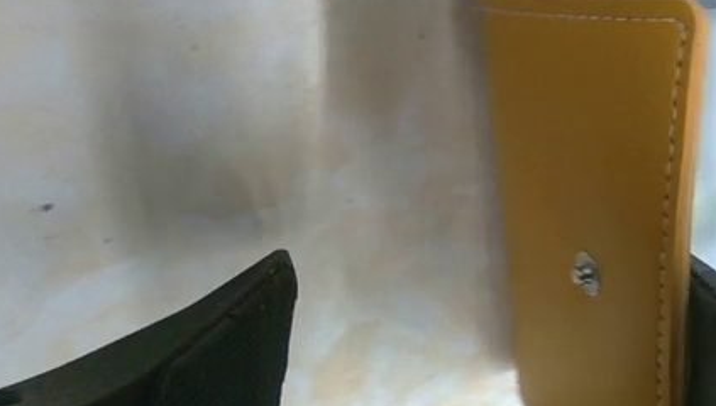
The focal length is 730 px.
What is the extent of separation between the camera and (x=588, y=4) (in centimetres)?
12.4

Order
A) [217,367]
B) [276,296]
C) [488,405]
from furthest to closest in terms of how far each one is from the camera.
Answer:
1. [488,405]
2. [276,296]
3. [217,367]

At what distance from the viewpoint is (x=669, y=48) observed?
0.345 ft

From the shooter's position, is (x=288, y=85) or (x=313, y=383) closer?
(x=288, y=85)

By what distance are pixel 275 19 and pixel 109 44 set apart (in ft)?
0.102

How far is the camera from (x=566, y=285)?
0.153 meters

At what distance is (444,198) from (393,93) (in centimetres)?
3.0

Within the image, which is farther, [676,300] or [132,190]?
[132,190]

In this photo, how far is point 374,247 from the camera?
17.4cm

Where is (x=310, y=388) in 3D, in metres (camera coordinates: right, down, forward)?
(-0.010, 0.043, 0.178)

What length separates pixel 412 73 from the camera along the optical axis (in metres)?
0.165

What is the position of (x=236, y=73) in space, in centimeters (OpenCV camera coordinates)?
(-2.4, -2.6, 15.2)

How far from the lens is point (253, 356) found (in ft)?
0.409

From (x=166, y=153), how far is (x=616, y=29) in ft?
0.293

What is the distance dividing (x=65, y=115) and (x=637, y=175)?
103 millimetres

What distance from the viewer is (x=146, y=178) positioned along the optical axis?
15.1cm

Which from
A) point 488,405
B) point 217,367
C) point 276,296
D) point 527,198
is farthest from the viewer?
point 488,405

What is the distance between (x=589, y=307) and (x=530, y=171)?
0.032 m

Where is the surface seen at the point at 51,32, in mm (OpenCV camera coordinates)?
(-53, -30, 138)

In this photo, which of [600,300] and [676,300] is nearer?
[676,300]

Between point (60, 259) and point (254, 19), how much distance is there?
5.9 cm

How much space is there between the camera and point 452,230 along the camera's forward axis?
7.12 inches

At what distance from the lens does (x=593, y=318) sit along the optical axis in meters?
0.143
